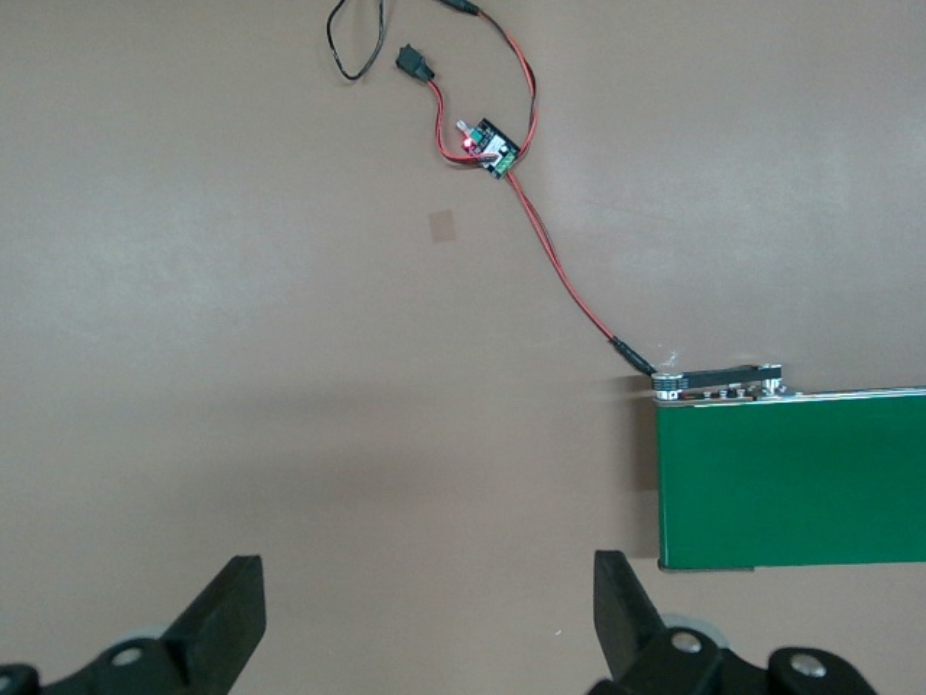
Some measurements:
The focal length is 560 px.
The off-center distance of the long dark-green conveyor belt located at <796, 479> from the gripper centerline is 29.6 centimeters right.
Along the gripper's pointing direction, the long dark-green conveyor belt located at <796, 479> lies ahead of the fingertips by 31.6 centimeters.
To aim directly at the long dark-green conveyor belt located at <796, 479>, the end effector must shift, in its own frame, down.
